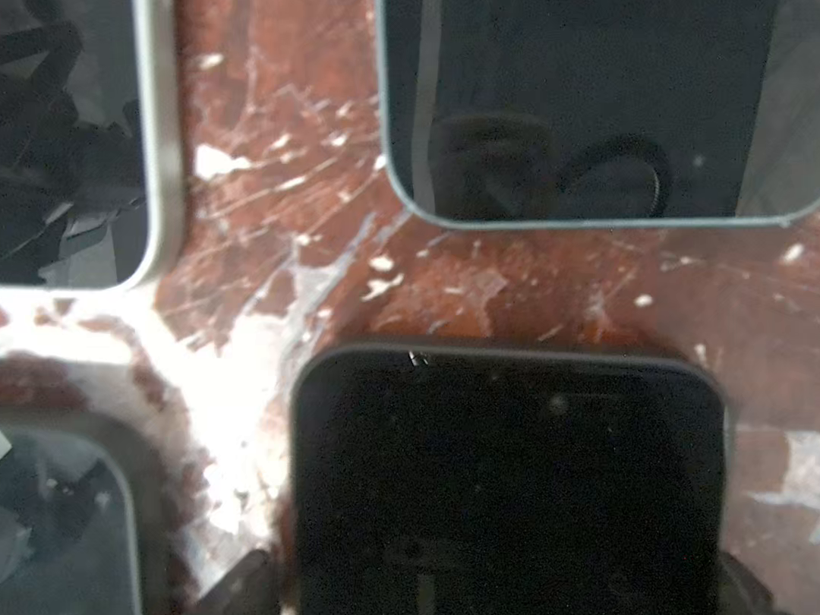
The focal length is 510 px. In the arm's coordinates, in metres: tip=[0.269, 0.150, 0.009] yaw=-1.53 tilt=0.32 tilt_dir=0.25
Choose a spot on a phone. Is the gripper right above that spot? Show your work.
Phone: pixel (511, 482)
Spot straight below the gripper: (474, 575)
Gap right in the picture ≈ 0.007 m
Gap up in the picture ≈ 0.020 m
Picture right, in the arm's axes = (cos(yaw), sin(yaw)) = (cos(-1.53), sin(-1.53)) = (0.041, -0.999)
Picture up, in the arm's axes = (-sin(yaw), cos(yaw)) = (0.999, 0.041)
Move = gap right × picture right + gap up × picture up = 0.007 × (0.041, -0.999) + 0.020 × (0.999, 0.041) = (0.020, -0.006) m
New position = tip + move = (0.269, 0.150) + (0.020, -0.006) = (0.289, 0.144) m
Length of the move = √(0.020² + (-0.006)²) = 0.021 m
Lined up (within 0.02 m)? 0.021 ≥ 0.02, so no
